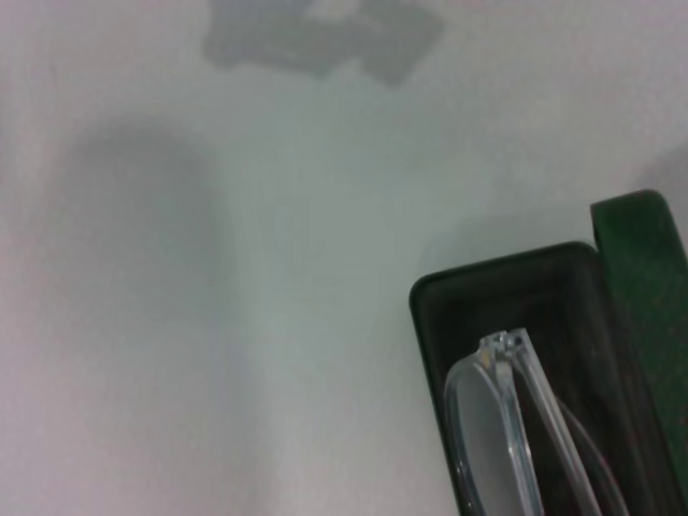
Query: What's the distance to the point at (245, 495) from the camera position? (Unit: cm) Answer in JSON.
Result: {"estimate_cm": 24.6}
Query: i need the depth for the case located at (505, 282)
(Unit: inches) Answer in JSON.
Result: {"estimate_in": 9.3}
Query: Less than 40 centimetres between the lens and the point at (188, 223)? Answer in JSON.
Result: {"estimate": true}
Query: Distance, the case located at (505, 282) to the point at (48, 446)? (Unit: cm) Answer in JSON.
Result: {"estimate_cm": 18.9}
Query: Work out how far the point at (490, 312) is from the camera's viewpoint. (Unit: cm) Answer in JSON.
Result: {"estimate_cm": 23.5}
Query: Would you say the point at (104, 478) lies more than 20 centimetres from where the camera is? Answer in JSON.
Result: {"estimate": true}
